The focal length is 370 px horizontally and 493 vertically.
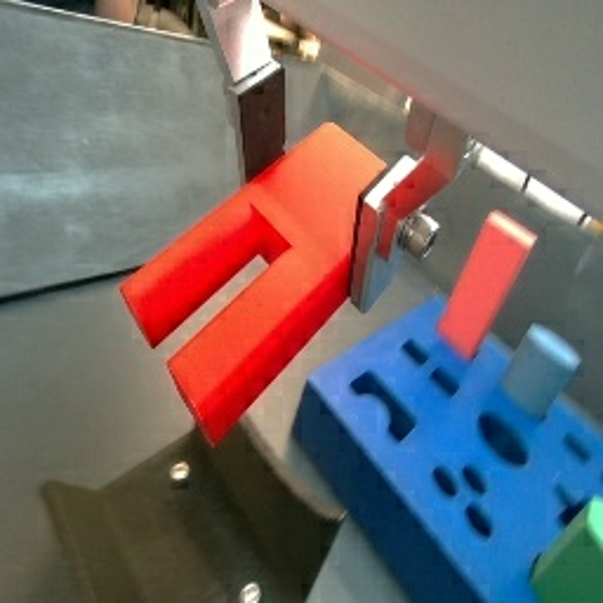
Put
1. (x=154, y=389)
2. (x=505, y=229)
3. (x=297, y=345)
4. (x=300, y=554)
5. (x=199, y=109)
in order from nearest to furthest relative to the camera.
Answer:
(x=297, y=345)
(x=300, y=554)
(x=154, y=389)
(x=505, y=229)
(x=199, y=109)

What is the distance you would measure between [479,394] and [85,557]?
1.032ft

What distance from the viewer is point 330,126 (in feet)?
0.498

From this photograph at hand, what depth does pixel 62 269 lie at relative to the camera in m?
0.335

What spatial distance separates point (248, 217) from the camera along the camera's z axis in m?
0.133

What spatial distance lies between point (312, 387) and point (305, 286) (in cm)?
17.7

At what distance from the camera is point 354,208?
12.9cm

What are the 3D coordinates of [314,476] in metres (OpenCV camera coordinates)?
(0.015, 0.104, 0.289)

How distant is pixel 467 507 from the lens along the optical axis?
0.251 m

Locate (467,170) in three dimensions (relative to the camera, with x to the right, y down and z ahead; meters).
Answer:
(0.250, -0.142, 0.528)

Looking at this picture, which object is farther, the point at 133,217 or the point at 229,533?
the point at 133,217

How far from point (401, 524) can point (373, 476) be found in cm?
2.8

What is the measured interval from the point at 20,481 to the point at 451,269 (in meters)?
0.533

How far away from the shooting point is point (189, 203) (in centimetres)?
43.2

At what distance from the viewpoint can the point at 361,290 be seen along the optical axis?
0.121 metres

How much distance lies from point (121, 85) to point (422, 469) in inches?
16.14

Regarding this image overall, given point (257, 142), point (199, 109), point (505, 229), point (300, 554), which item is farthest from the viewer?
point (199, 109)

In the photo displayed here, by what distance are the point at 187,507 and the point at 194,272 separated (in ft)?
0.524

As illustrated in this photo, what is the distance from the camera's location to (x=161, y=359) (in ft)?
1.050

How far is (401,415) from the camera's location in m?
0.298

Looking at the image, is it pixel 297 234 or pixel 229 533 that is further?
pixel 229 533

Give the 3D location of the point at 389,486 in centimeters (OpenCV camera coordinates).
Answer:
(6.3, 9.3, 24.4)

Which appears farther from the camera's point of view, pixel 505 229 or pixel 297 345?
pixel 505 229
